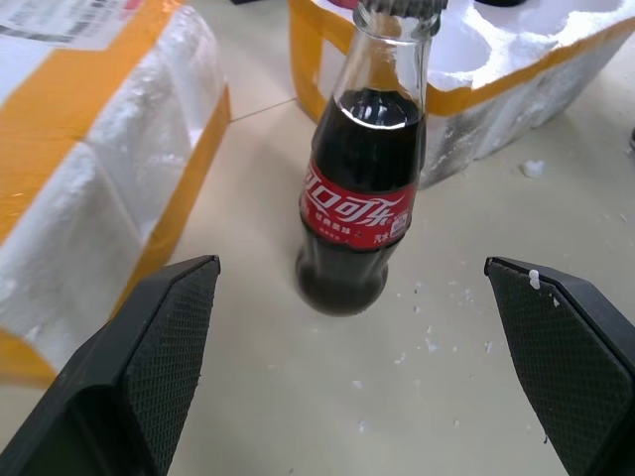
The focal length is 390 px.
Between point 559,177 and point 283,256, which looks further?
point 559,177

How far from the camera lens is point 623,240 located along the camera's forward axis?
0.283 meters

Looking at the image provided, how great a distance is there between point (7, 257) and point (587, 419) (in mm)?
166

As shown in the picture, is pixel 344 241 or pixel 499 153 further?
pixel 499 153

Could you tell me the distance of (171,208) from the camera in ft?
0.788

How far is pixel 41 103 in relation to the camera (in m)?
0.181

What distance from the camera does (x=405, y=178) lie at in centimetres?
15.6

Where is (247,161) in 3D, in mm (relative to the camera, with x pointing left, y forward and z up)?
(54, 298, 61)

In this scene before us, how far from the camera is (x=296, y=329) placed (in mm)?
226

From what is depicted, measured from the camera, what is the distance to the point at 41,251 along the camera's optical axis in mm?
141

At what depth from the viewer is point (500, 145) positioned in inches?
12.82

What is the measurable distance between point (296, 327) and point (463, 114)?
16.5 centimetres

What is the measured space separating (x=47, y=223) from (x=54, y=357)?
53 mm

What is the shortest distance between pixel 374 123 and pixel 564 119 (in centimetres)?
30.6

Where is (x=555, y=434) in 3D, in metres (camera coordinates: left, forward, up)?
(-0.046, 0.074, -0.037)

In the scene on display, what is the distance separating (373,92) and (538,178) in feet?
0.765

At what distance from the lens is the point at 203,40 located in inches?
9.68

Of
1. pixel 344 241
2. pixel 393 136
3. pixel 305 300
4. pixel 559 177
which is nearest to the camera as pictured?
pixel 393 136

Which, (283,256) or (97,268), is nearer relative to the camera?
(97,268)

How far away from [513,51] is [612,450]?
0.250m

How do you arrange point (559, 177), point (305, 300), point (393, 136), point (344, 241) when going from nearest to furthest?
point (393, 136), point (344, 241), point (305, 300), point (559, 177)

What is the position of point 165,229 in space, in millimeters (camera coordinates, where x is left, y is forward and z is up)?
(93, 237, 7)

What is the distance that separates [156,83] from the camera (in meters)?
0.206
